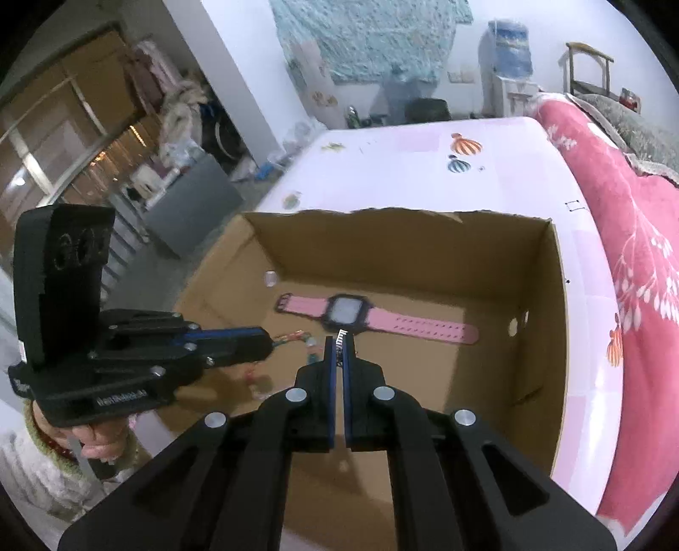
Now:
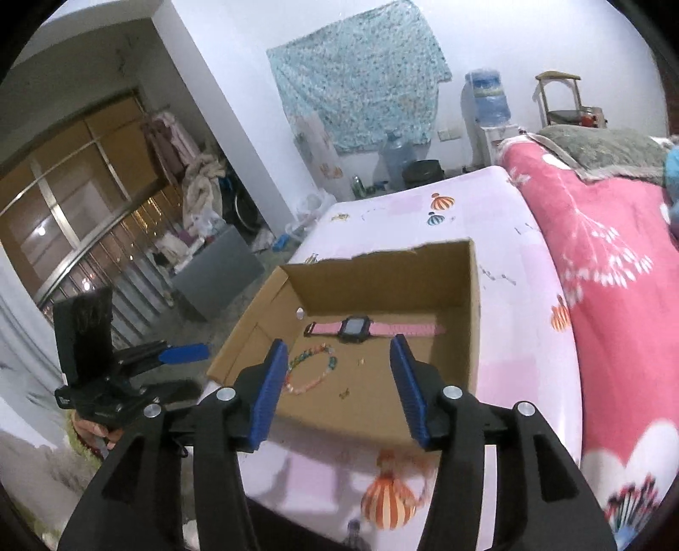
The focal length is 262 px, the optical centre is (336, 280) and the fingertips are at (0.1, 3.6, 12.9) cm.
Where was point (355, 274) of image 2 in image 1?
[355, 237]
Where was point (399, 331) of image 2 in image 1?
[410, 328]
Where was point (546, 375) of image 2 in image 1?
[589, 419]
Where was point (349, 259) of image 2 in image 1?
[347, 214]
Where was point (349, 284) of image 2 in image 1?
[344, 249]
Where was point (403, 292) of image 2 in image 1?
[429, 269]
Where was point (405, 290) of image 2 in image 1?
[433, 267]
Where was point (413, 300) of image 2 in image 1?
[440, 283]
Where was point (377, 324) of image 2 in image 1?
[378, 312]
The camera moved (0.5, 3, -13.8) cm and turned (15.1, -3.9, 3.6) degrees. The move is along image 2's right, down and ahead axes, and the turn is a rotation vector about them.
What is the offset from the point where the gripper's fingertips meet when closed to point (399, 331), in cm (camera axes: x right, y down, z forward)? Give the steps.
Same point in image 1: (410, 328)
Lens distortion: small
Without the rotation = (410, 328) rotated by (-15.1, 3.9, -3.6) degrees = (443, 401)
Shift in y = 401 - 331 = 70 px
Pixels from centre = 401 - 280 = 121 px
Depth = (focal length * move down - pixels from centre * move ahead) / shift = (262 * 3 - 121 * (-13.8)) / 70 = (786 - (-1669.8)) / 70 = 2455.8 / 70 = 35.1 cm
Right of the camera ~ 8.7 cm
Down from the camera ~ 7.1 cm
From the fingertips = (right, down, depth) - fingertips = (8.7, 7.1, 35.1) - (0.1, 3.6, 12.9) = (8.6, 3.5, 22.2) cm
Between the fingers? no
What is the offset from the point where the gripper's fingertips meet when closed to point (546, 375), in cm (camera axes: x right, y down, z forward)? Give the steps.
Same point in image 1: (589, 419)
Lens distortion: too large to triangulate
Depth ~ 20.0 cm
Right of the camera ~ 22.7 cm
Down from the camera ~ 10.3 cm
From the fingertips = (right, down, depth) - fingertips = (22.7, 10.3, 20.0) - (0.1, 3.6, 12.9) = (22.6, 6.7, 7.1) cm
Between the fingers? no
